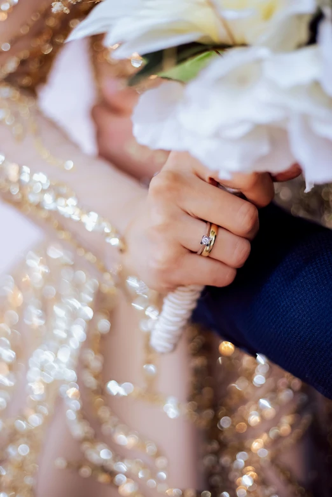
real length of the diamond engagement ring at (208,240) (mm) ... 20
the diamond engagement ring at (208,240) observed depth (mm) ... 355
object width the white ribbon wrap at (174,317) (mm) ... 19
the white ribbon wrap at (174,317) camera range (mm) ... 397
